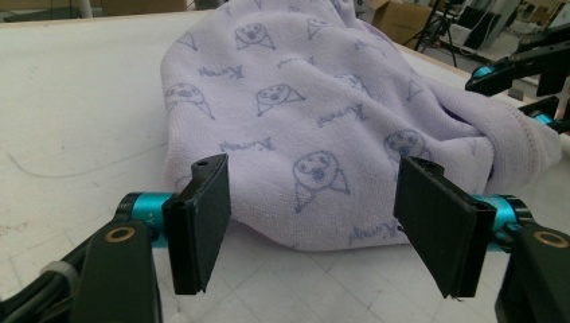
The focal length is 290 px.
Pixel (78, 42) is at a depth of 279 millimeters.
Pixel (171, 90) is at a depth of 151 millimeters.
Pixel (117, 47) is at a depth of 285 millimeters.
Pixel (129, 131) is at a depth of 194 millimeters.
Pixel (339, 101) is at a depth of 154 millimeters.
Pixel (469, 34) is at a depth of 2837 millimeters.
